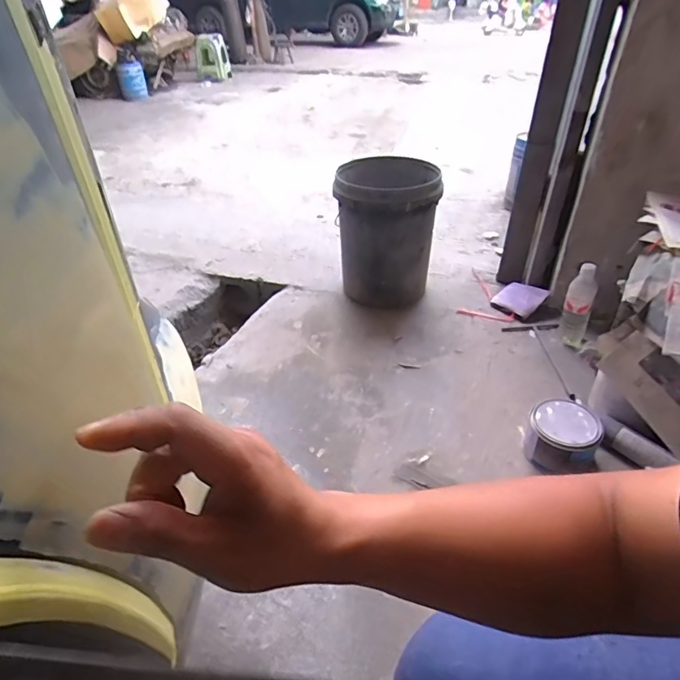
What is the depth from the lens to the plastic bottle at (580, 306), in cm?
119.0
